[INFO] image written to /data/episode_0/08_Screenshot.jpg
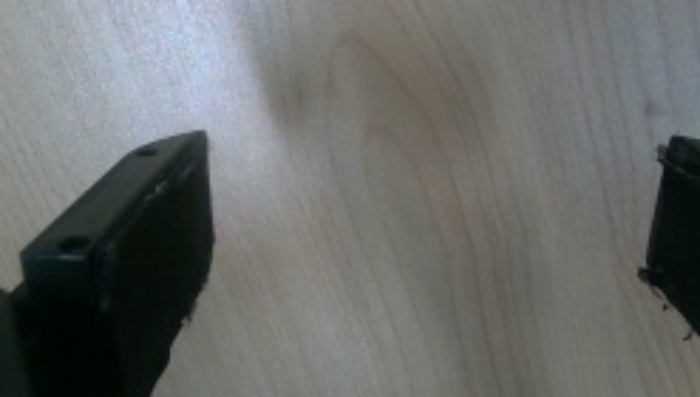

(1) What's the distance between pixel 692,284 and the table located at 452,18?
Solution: About 7.1 centimetres.
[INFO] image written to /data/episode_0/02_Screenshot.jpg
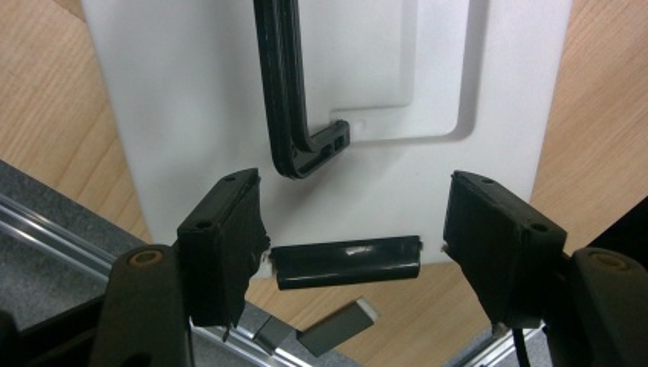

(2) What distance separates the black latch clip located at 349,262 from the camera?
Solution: The depth is 14.9 centimetres.
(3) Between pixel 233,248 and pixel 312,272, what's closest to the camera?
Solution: Looks like pixel 233,248.
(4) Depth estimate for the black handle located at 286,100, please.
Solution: Roughly 8.6 centimetres from the viewpoint.
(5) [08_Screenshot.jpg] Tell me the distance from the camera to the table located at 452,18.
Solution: Looks like 13.0 centimetres.
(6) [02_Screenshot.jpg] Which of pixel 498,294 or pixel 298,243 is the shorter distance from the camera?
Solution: Pixel 498,294 is closer.
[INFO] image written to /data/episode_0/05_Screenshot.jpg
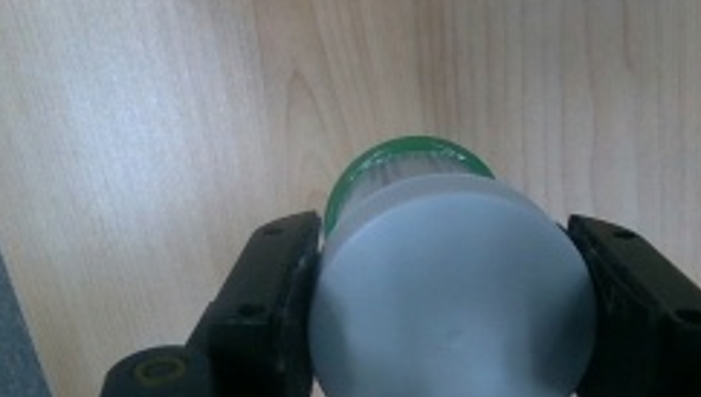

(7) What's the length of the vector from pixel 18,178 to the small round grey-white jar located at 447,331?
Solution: Looks like 21.5 centimetres.
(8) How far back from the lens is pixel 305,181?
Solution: About 25.1 centimetres.
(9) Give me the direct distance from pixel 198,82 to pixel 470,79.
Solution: 10.3 centimetres or so.
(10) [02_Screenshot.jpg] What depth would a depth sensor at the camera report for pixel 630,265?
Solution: That's 6.6 centimetres.
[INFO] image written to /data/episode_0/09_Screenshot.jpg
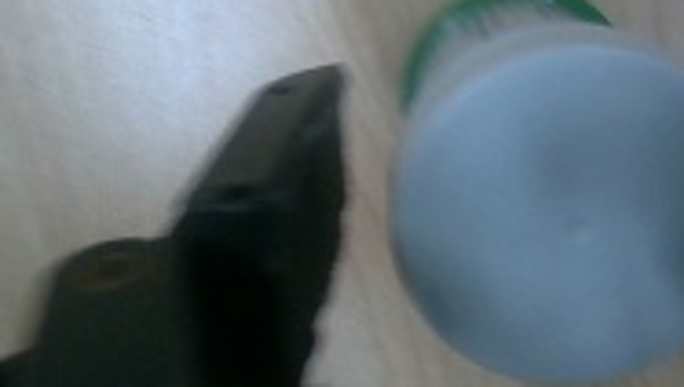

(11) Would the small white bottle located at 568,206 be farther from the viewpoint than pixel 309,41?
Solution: nope
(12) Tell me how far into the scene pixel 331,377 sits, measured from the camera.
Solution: About 16.1 centimetres.
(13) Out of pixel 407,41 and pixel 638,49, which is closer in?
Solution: That would be pixel 638,49.
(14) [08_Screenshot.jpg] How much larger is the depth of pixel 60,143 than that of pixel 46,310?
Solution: Pixel 60,143 is farther by 7.4 centimetres.
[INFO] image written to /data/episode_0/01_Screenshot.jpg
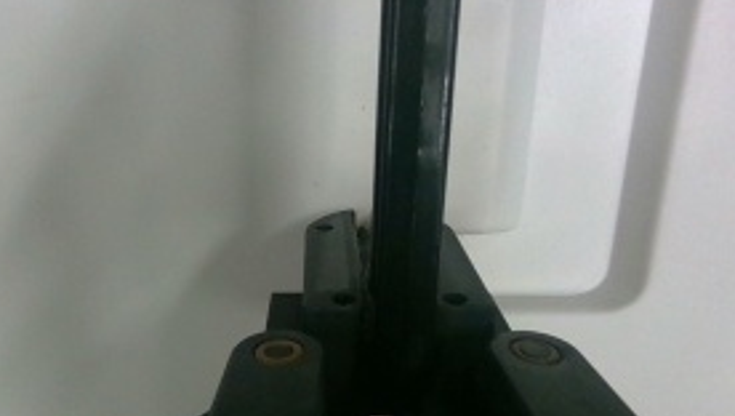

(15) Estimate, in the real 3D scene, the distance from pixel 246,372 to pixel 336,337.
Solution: Around 1.5 centimetres, point to point.
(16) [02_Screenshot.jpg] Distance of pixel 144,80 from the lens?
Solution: 12.0 centimetres or so.
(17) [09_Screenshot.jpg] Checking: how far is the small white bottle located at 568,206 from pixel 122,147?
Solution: roughly 8.8 centimetres
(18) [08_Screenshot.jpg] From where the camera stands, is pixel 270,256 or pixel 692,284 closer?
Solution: Pixel 692,284, by the look of it.
